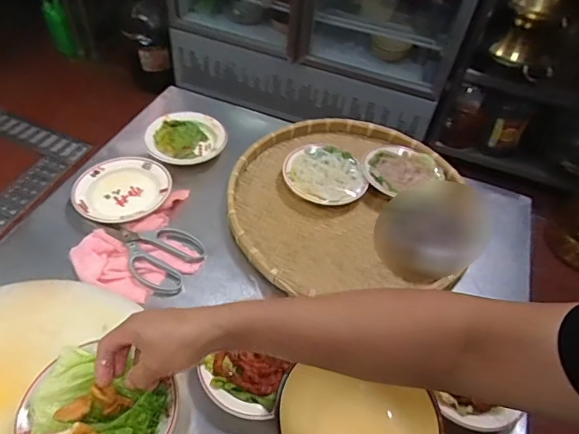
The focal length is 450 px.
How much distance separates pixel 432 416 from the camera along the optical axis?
1.544 ft

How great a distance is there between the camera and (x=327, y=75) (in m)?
1.770

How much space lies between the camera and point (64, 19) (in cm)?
181.6

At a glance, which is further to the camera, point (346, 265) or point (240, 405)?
point (346, 265)

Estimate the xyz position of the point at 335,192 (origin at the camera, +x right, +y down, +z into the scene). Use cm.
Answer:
(7.7, -4.1, 73.6)

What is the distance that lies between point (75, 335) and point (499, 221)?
0.658m

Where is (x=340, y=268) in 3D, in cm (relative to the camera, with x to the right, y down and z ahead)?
(7.8, 7.9, 68.0)

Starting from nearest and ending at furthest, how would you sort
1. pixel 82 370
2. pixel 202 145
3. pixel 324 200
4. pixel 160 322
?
pixel 160 322, pixel 82 370, pixel 324 200, pixel 202 145

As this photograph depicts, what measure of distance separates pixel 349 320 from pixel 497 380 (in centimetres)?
11.7

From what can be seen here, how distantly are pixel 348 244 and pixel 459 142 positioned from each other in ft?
4.410

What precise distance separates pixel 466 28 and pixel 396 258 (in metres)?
1.252

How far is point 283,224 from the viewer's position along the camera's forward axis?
0.724m

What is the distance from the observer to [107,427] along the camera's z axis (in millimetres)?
428

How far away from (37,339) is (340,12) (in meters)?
1.565

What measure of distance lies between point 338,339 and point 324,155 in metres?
0.475

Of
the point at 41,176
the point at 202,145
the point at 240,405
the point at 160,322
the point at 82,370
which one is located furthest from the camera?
the point at 41,176

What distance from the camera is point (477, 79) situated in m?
1.631

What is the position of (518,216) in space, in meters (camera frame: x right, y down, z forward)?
(0.385, -0.001, 0.748)

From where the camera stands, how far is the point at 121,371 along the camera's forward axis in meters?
0.449

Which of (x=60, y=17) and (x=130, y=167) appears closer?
(x=130, y=167)

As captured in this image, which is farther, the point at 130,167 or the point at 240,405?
the point at 130,167

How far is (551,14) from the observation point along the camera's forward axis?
1.497m

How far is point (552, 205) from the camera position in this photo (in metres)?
1.696
